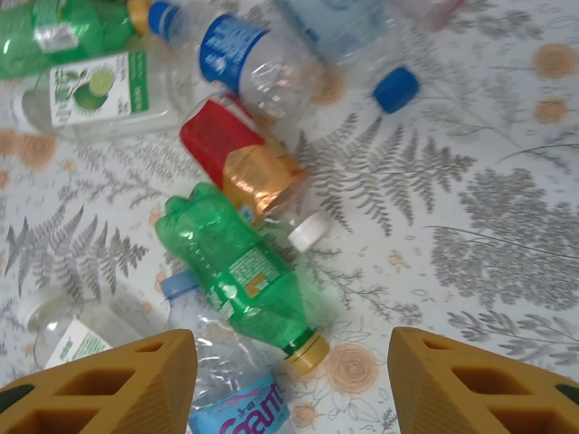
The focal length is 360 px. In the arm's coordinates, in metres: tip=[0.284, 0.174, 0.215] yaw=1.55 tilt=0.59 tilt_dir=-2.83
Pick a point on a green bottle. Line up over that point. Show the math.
Green bottle: pixel (235, 272)
Where the gripper would land: (344, 280)
Error right in the picture ≈ -0.069 m
Error up in the picture ≈ 0.010 m
Picture right, in the arm's axes = (cos(yaw), sin(yaw)) = (cos(1.55), sin(1.55)) = (0.021, 1.000)
Picture up, in the arm's axes = (-sin(yaw), cos(yaw)) = (-1.000, 0.021)
Move = error right × picture right + error up × picture up = -0.069 × (0.021, 1.000) + 0.010 × (-1.000, 0.021) = (-0.011, -0.069) m
Target = tip + move = (0.284, 0.174) + (-0.011, -0.069) = (0.273, 0.105) m
Distance to move = √((-0.011)² + (-0.069)²) = 0.070 m
Lined up already (within 0.02 m)? 0.070 ≥ 0.02, so no
